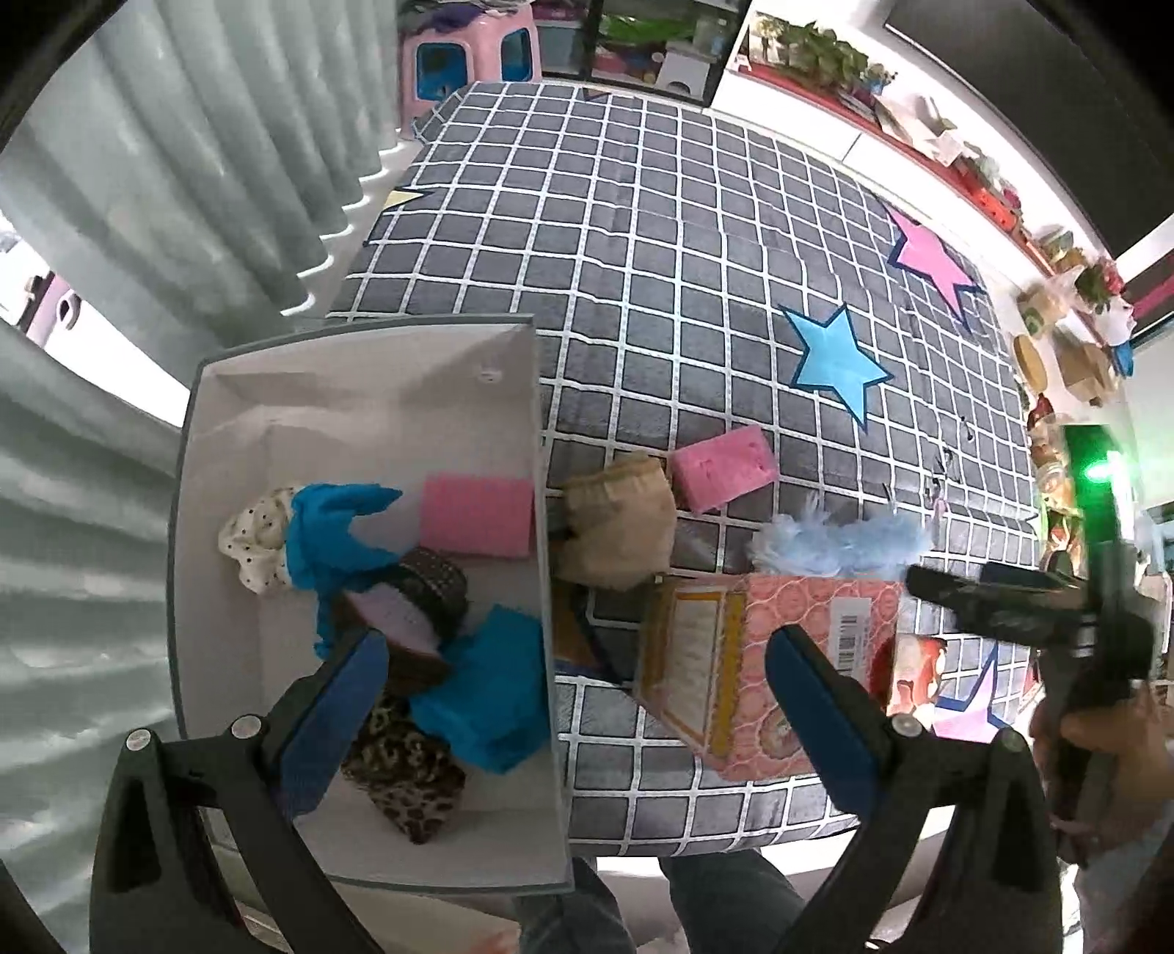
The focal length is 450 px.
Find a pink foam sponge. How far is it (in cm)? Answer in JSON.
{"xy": [731, 465], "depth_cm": 28.5}
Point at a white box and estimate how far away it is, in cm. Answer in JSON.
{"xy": [393, 402], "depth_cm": 27.8}
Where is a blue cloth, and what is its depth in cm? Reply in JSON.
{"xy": [486, 710], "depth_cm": 20.3}
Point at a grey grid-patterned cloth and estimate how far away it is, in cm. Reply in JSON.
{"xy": [654, 233], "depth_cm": 33.9}
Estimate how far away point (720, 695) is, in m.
0.147
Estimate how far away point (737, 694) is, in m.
0.135
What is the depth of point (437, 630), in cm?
21.3
